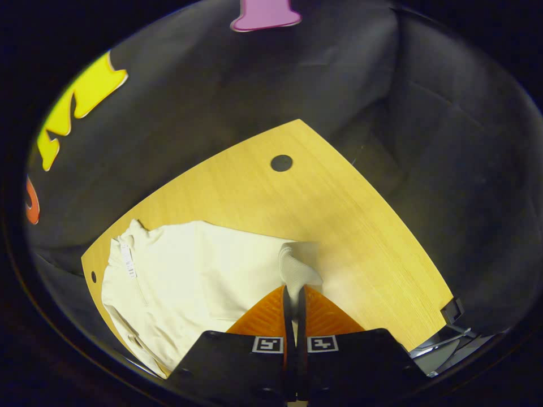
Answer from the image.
Which is farther from the spot the photo was taken from, the spot at pixel column 143, row 205 or the spot at pixel column 225, row 86?
the spot at pixel column 143, row 205
Could you estimate how far the desk at column 339, row 209 is from the camera (centimetres)?
36.2 cm
Checking: how far is the cream garment at column 186, row 277 from the spot at pixel column 143, row 205 (centimetres)?
31.6 cm
Which of the spot at pixel column 317, row 79 and the spot at pixel column 255, row 76 is the camera farther from?
the spot at pixel column 317, row 79
The spot at pixel column 199, row 207 to the desk at column 339, row 209, how far (centimetres)?
32.7 cm
The cream garment at column 186, row 277 or the spot at pixel column 199, row 207, which one's closer?
the cream garment at column 186, row 277
At what distance from the camera does the spot at pixel column 361, row 332 appear (centimetres)?
5.8 cm
